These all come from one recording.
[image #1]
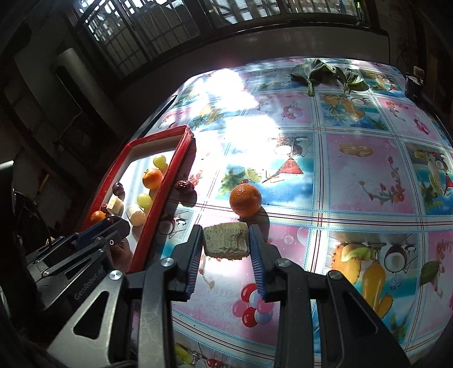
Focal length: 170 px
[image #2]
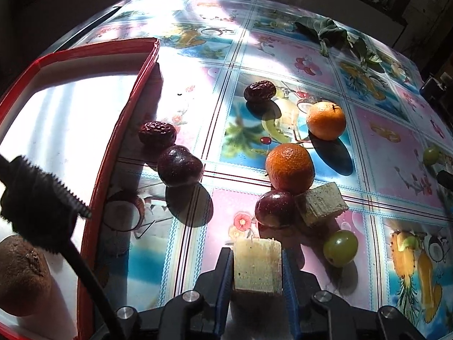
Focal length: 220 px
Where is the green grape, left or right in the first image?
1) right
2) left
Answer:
2
